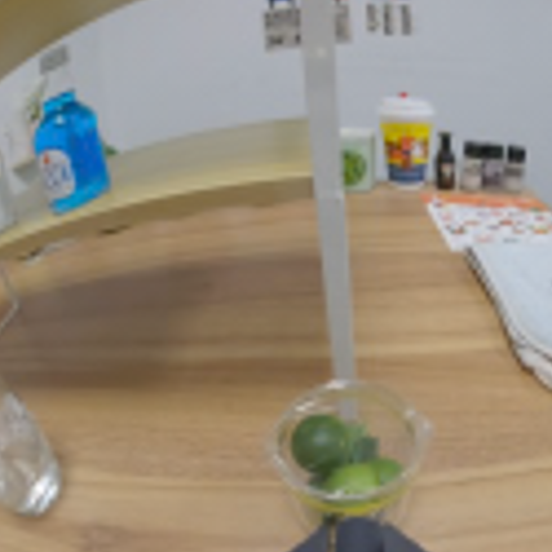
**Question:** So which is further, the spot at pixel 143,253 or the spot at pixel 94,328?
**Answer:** the spot at pixel 143,253

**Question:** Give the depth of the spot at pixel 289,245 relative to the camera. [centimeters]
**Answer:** ~46.5 centimetres

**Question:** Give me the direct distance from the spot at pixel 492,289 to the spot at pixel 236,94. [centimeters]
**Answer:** ~183.8 centimetres

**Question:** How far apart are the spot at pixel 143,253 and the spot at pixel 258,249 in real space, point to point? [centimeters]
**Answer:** ~17.7 centimetres

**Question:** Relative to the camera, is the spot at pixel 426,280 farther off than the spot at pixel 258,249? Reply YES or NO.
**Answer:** NO

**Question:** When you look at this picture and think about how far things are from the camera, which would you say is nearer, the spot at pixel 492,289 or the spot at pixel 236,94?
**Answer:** the spot at pixel 492,289

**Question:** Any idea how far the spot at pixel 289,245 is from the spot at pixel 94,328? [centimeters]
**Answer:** ~24.4 centimetres

